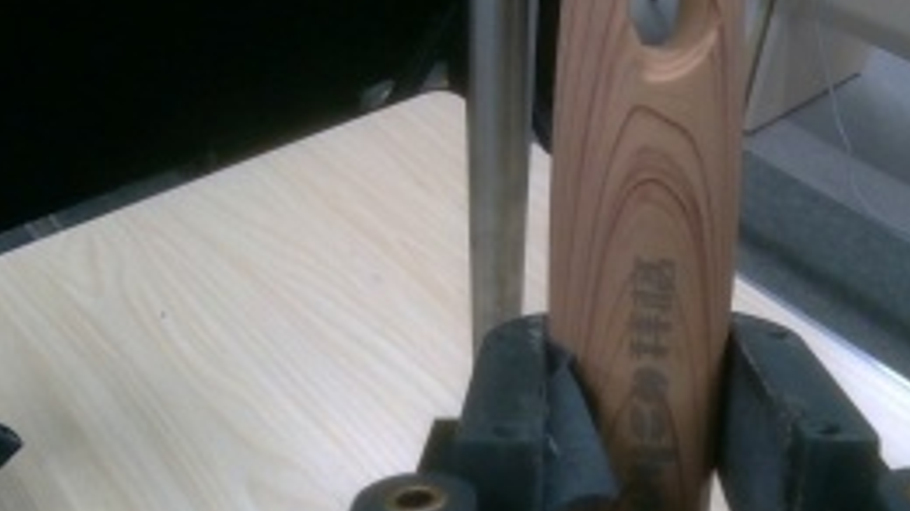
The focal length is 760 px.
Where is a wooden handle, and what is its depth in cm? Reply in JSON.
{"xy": [649, 309], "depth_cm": 8.9}
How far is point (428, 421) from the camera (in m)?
0.461
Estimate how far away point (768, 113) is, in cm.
202.5
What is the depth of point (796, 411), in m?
0.077
